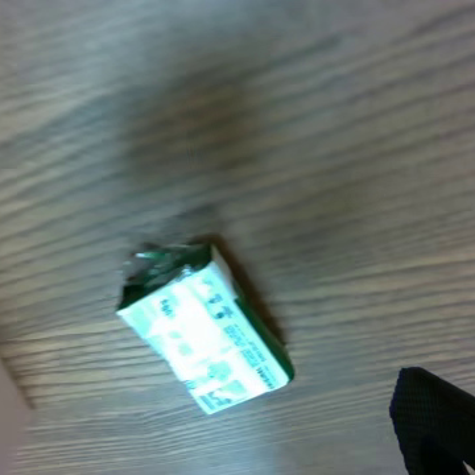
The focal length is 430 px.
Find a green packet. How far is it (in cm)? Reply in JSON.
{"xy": [184, 309], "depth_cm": 21.0}
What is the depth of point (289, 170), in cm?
21.1
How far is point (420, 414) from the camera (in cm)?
8.4
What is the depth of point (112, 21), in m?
0.187
